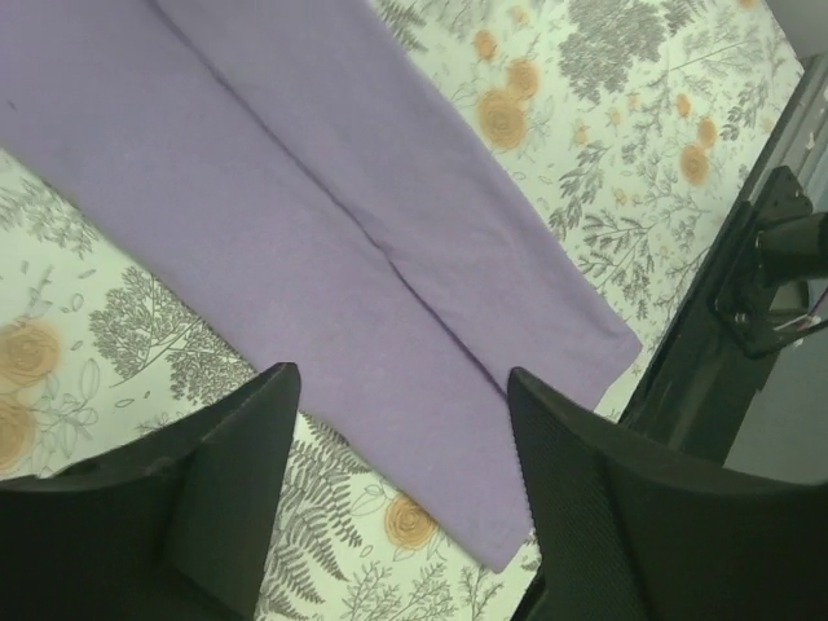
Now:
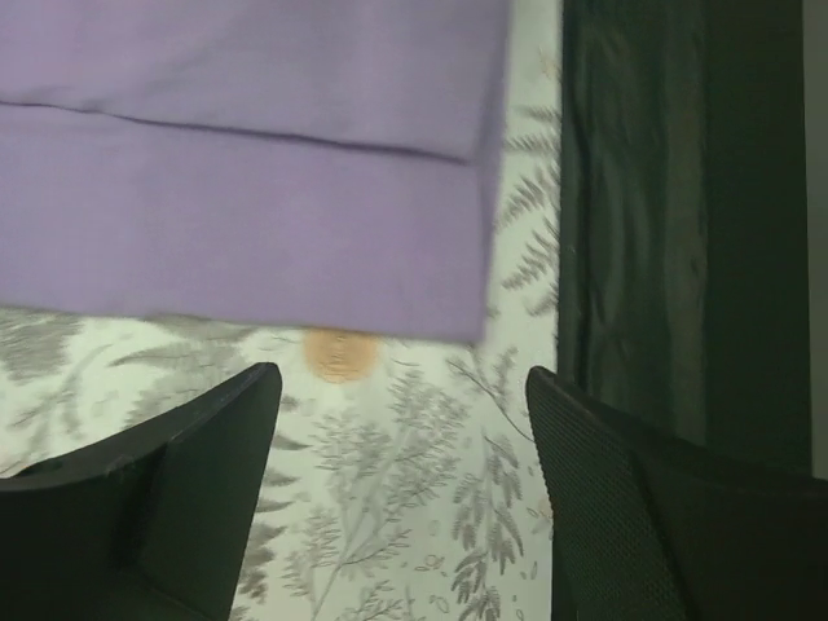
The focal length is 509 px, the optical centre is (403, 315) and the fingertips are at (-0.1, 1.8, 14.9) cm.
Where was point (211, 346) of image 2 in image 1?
[332, 463]
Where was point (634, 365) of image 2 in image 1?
out of view
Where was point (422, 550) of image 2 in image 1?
out of view
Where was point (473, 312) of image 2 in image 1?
[508, 552]
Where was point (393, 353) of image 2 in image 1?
[438, 544]
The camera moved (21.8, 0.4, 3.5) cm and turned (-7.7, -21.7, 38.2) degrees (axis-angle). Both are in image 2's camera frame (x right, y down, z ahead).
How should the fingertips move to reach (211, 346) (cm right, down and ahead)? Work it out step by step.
Same point in image 1: (332, 463)
Lens distortion: small
Without the rotation = (332, 463) rotated by (7.7, 21.7, -38.2) degrees = (601, 349)
Disparity in x = 601 - 211 = 390 px
Pixels from centre = 601 - 403 = 198 px
Depth = (focal length × move right - pixels from centre × move ahead) / disparity = (509 × 21.8 - 198 × 3.5) / 390 = (11096.2 - 693) / 390 = 10403.2 / 390 = 26.7 cm
Right of the camera = (x - centre x) × depth / focal length = (211 - 403) × 26.7 / 509 = -10.1 cm
Down from the camera = (y - centre y) × depth / focal length = (346 - 315) × 26.7 / 509 = 1.6 cm
Offset = (right, down, depth) - fingertips = (-10.1, 1.6, 26.7) - (-0.1, 1.8, 14.9) = (-10.0, -0.2, 11.8) cm
Would closing now pinch that exact spot? no
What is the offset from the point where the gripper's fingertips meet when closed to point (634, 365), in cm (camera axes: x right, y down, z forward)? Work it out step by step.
Same point in image 1: out of view, so can't triangulate
Depth by eye ≈ 26.9 cm
Right of the camera = (x - centre x) × depth / focal length = (634 - 403) × 26.9 / 509 = 12.2 cm
Down from the camera = (y - centre y) × depth / focal length = (365 - 315) × 26.9 / 509 = 2.6 cm
Offset = (right, down, depth) - fingertips = (12.2, 2.6, 26.9) - (-0.1, 1.8, 14.9) = (12.3, 0.8, 12.0) cm
Would closing now pinch that exact spot? no
